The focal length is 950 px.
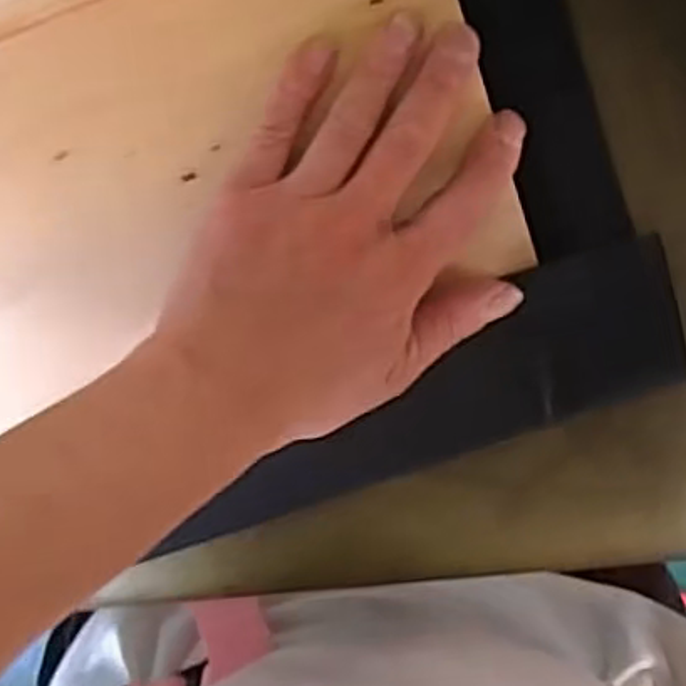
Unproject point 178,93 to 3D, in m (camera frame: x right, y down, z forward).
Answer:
(-0.065, -0.100, 0.371)

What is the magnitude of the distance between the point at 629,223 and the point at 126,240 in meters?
0.206

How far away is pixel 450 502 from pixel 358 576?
0.058m

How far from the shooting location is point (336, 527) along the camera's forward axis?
428 mm

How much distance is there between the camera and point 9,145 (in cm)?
36.9

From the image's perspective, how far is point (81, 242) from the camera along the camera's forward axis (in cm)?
38.3

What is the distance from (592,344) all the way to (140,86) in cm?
21.2

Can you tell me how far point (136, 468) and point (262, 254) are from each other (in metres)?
0.091

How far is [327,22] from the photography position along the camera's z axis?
368 mm

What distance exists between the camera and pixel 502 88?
0.378 metres

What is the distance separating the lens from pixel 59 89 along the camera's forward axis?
14.44 inches

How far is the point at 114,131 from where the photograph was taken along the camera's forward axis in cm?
37.4

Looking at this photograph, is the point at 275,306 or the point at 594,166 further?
the point at 594,166

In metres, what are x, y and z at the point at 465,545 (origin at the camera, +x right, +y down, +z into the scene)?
(0.055, 0.091, 0.443)

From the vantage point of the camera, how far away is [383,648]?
16.36 inches

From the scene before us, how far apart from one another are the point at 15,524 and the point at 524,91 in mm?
248

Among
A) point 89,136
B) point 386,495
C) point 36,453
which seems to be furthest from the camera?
point 386,495

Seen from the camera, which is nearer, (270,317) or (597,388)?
(270,317)

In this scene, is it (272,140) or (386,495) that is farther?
(386,495)

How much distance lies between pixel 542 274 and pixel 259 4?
15.8 cm

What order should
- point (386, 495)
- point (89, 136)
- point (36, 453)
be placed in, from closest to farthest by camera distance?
point (36, 453), point (89, 136), point (386, 495)

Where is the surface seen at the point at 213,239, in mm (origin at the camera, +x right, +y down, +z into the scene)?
(-49, -39, 356)

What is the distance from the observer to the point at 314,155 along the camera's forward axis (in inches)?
13.97
